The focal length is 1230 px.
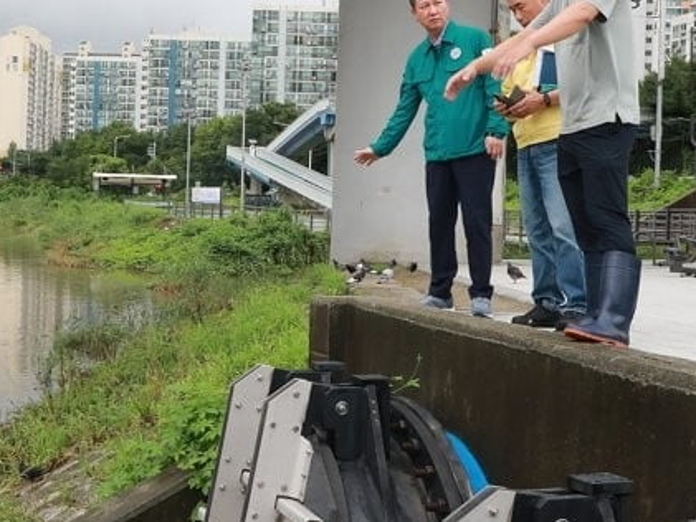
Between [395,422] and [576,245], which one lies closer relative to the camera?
[395,422]

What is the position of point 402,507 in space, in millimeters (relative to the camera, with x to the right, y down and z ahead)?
(145, 674, 3370)

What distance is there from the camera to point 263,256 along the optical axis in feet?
62.7

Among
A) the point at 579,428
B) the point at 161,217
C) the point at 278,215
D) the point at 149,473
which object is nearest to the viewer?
the point at 579,428

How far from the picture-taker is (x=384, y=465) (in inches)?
133

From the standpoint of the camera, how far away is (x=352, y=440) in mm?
3386

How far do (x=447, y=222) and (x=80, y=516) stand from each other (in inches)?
78.4

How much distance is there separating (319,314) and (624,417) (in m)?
2.36

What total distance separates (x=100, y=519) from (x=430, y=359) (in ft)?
5.02

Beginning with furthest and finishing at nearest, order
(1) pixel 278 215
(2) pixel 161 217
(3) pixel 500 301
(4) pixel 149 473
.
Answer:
(2) pixel 161 217 > (1) pixel 278 215 > (3) pixel 500 301 > (4) pixel 149 473

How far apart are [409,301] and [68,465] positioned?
3668 mm

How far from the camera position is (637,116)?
4083 mm

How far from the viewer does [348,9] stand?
15.4 meters

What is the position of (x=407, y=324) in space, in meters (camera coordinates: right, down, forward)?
(0.21, 0.23, 4.45)

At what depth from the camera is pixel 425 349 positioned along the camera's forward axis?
14.0ft

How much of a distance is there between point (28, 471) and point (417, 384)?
183 inches

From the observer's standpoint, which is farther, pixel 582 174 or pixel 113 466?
pixel 113 466

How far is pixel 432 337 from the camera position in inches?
166

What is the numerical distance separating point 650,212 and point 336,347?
16.6 meters

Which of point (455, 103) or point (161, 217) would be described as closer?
point (455, 103)

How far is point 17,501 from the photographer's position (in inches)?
293

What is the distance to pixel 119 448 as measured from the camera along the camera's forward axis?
6.41 meters

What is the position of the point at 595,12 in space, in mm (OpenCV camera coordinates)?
(744, -754, 3818)
